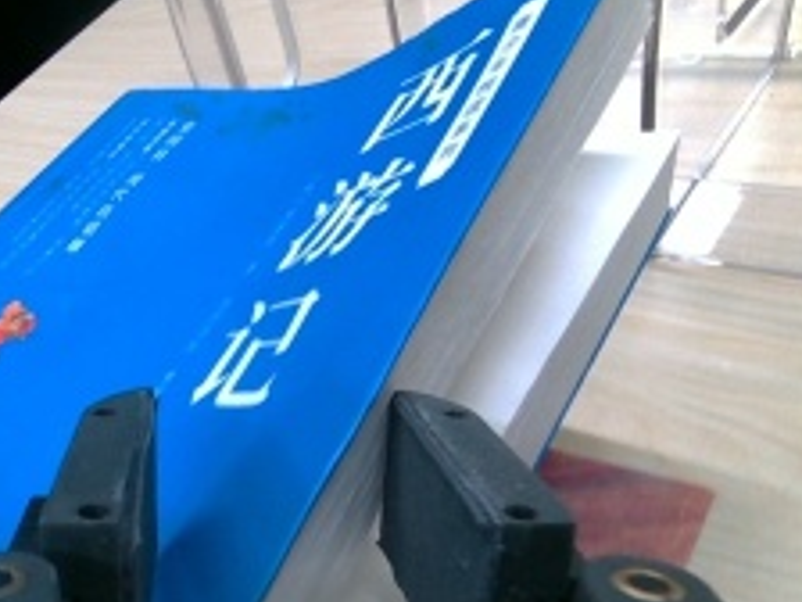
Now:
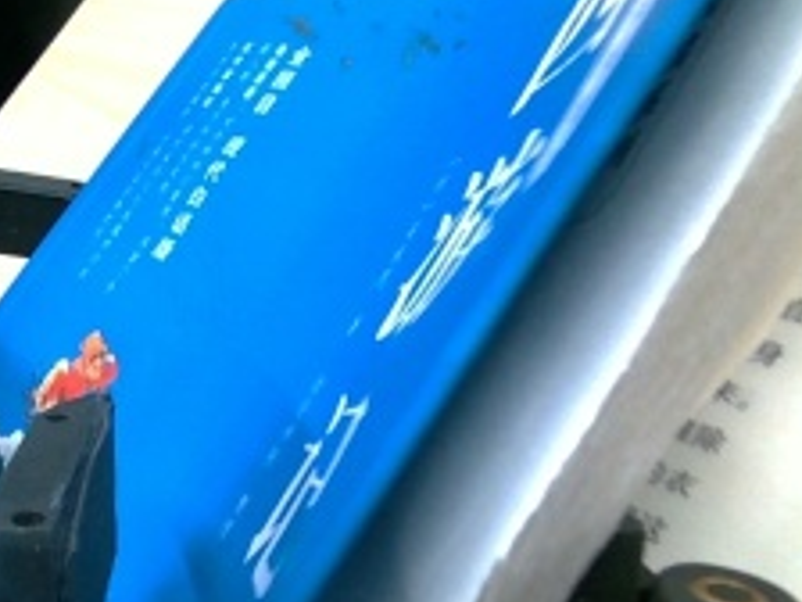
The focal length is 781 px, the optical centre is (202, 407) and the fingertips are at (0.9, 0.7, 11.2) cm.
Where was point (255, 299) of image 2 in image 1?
[163, 251]
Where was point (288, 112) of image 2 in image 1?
[180, 159]
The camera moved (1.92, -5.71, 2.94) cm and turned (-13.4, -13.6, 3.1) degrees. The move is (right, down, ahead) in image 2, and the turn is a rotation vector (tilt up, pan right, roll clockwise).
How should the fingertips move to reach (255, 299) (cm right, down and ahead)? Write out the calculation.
Same point in image 1: (163, 251)
Lens distortion: small
Corrected for the turn = (163, 251) rotated by (13.4, 13.6, -3.1) degrees = (341, 40)
Shift in y = 40 − 299 = -259 px
Pixels from centre = 40 − 407 = -367 px
Depth = (focal length × move down − pixels from centre × move ahead) ÷ shift = (781 × (-5.71) − (-367) × 2.94) ÷ (-259) = (-4459.51 − (-1078.98)) ÷ (-259) = -3380.53 ÷ (-259) = 13.1 cm
Right of the camera = (x − centre x) × depth ÷ focal length = (255 − 202) × 13.1 ÷ 781 = 0.9 cm
Down from the camera = (y − centre y) × depth ÷ focal length = (299 − 407) × 13.1 ÷ 781 = -1.8 cm
Offset = (right, down, depth) − fingertips = (0.9, -1.8, 13.1) − (0.9, 0.7, 11.2) = (0.0, -2.5, 1.9) cm
Between the fingers? no
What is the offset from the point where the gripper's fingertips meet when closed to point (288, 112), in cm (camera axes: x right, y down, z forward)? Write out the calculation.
Same point in image 1: (180, 159)
Lens distortion: small
Corrected for the turn = (180, 159) rotated by (13.4, 13.6, -3.1) degrees = (356, -75)
Shift in y = -75 − 112 = -187 px
Pixels from centre = -75 − 407 = -482 px
Depth = (focal length × move down − pixels from centre × move ahead) ÷ shift = (781 × (-5.71) − (-482) × 2.94) ÷ (-187) = (-4459.51 − (-1417.08)) ÷ (-187) = -3042.43 ÷ (-187) = 16.3 cm
Right of the camera = (x − centre x) × depth ÷ focal length = (288 − 202) × 16.3 ÷ 781 = 1.8 cm
Down from the camera = (y − centre y) × depth ÷ focal length = (112 − 407) × 16.3 ÷ 781 = -6.2 cm
Offset = (right, down, depth) − fingertips = (1.8, -6.2, 16.3) − (0.9, 0.7, 11.2) = (0.9, -6.9, 5.1) cm
Between the fingers? no
